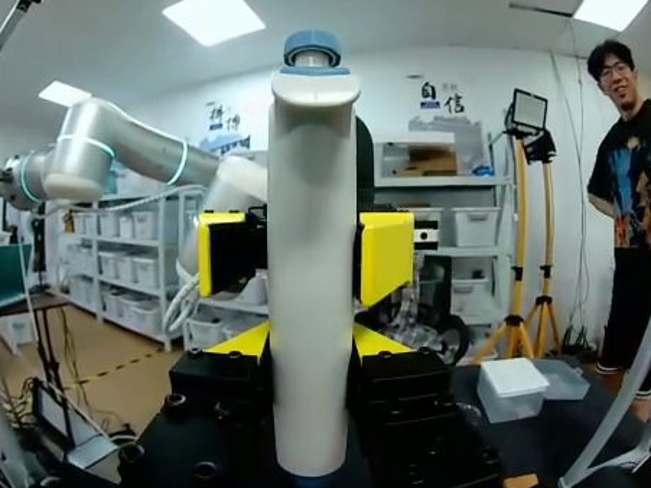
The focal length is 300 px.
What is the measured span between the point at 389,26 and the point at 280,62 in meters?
1.088

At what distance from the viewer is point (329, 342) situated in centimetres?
9.7

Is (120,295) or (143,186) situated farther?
(120,295)

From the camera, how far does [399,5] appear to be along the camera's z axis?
159.8cm

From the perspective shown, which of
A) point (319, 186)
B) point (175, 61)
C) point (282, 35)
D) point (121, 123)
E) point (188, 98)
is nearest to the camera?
point (319, 186)

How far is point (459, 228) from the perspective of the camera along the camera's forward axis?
1.672 metres

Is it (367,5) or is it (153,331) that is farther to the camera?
(153,331)

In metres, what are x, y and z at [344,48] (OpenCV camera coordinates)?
(0.179, -1.671, 2.232)

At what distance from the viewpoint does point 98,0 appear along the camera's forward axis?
1141 mm

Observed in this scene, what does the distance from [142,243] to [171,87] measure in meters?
1.817

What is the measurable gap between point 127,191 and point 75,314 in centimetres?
177.2

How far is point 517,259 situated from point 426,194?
83.6cm

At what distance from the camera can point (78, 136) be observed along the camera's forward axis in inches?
14.17

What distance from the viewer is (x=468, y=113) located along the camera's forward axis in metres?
2.061

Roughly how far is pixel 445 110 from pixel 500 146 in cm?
52.2

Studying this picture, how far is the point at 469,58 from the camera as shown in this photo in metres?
2.019

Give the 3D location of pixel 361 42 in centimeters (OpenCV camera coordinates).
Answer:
(32.3, -167.1, 213.7)

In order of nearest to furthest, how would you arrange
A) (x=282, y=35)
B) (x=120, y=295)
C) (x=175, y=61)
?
1. (x=282, y=35)
2. (x=175, y=61)
3. (x=120, y=295)

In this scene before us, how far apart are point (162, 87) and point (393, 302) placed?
3.185 m

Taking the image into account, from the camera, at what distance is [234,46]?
2.133 meters

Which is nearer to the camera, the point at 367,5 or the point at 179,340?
the point at 367,5

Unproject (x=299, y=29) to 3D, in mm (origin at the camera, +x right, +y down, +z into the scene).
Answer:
(-189, -1667, 1951)

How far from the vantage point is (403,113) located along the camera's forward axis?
7.222 ft
